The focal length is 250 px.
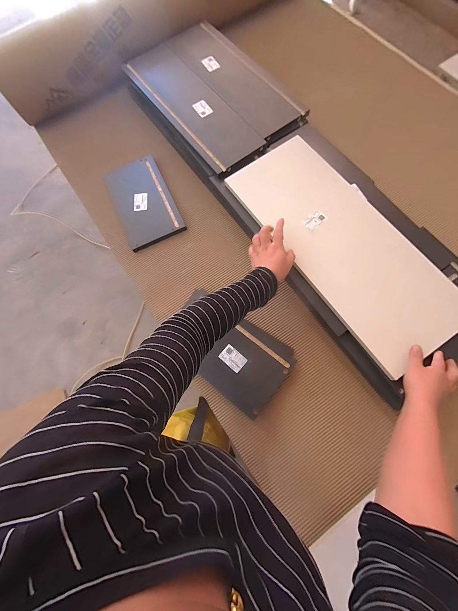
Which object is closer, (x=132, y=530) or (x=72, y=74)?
(x=132, y=530)

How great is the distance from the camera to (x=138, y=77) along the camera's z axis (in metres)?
0.781

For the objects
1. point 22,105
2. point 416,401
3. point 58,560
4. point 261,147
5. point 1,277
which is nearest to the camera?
point 58,560

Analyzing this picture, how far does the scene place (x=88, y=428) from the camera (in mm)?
185

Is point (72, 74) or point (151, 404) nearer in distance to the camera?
point (151, 404)

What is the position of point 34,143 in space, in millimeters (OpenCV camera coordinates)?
(-1340, -1115, 1698)

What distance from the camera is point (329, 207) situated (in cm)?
68.8

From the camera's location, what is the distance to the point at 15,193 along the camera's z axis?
1.696 meters

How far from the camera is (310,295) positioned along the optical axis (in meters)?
0.606

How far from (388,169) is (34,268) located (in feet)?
6.721

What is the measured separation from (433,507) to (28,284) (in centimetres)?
204.1

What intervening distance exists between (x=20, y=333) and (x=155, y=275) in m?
1.309

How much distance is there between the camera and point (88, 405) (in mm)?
200

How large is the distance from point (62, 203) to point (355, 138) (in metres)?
1.789

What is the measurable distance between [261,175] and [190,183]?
228mm

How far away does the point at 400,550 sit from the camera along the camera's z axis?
0.294m

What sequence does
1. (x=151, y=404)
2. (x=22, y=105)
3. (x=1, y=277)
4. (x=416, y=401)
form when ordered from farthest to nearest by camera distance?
1. (x=1, y=277)
2. (x=22, y=105)
3. (x=416, y=401)
4. (x=151, y=404)

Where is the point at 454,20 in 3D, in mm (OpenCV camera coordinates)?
(1475, -1868, 1616)

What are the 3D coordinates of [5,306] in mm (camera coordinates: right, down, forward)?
(-1401, 7, 1545)

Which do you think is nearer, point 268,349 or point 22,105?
point 268,349

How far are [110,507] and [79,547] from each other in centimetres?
2.2

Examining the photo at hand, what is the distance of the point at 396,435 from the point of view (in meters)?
0.409

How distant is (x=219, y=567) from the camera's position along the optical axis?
0.194 metres
